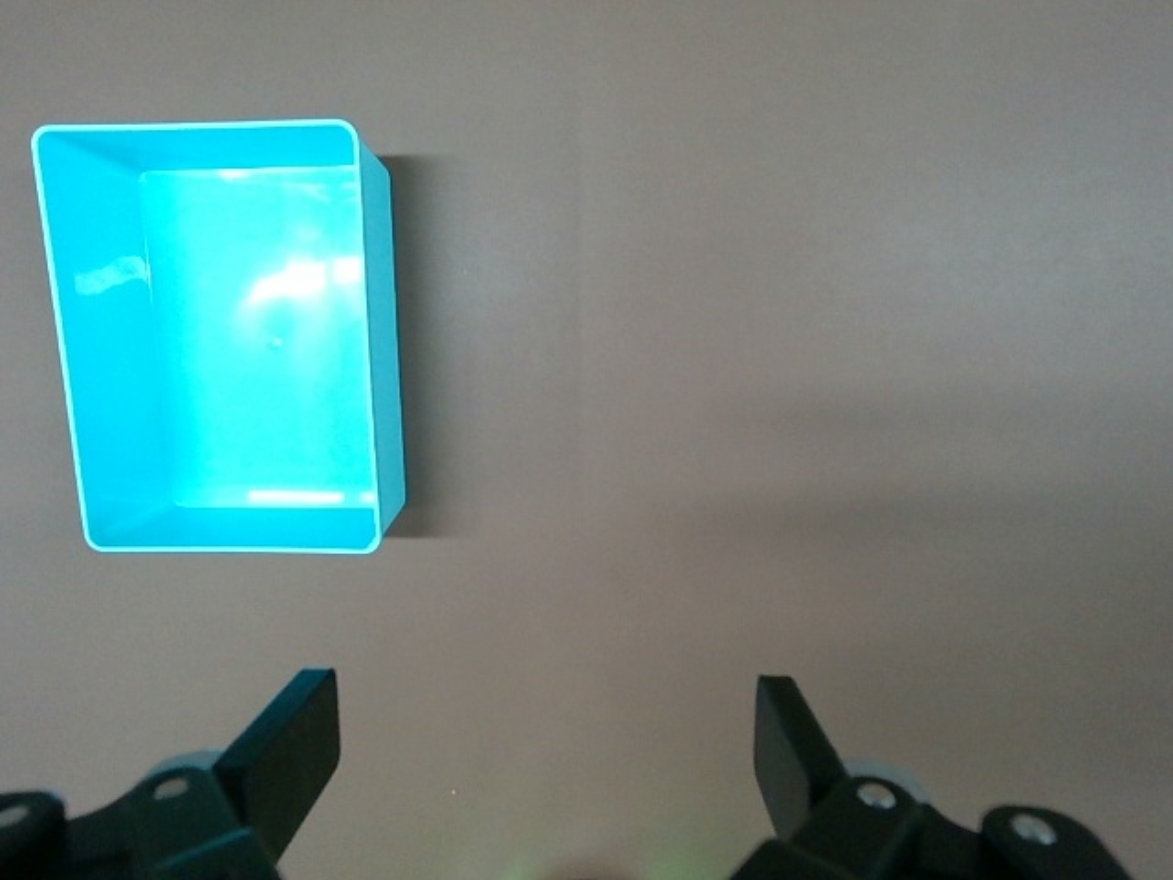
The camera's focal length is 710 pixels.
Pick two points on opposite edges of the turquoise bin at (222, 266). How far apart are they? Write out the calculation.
True size ≈ 32.6 cm
Opposite edges: (209, 123), (230, 551)
Apparent size = sqrt((230 - 209)^2 + (551 - 123)^2) = 429 px
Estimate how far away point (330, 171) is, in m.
0.604
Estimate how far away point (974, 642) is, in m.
0.654
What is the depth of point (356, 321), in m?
0.626
